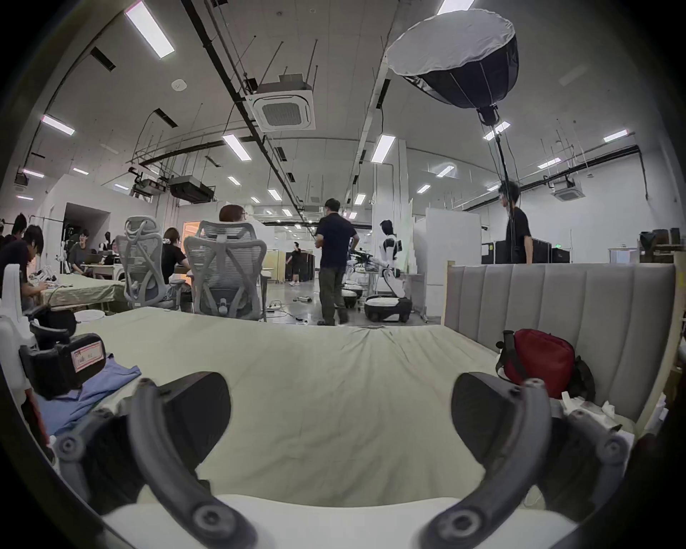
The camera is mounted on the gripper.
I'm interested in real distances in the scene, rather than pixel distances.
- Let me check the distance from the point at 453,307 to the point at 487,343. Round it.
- 31 centimeters
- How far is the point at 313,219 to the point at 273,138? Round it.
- 360 centimeters
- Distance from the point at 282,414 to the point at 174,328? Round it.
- 77 centimeters
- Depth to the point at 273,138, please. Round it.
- 536 centimeters
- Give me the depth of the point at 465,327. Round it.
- 84 centimeters
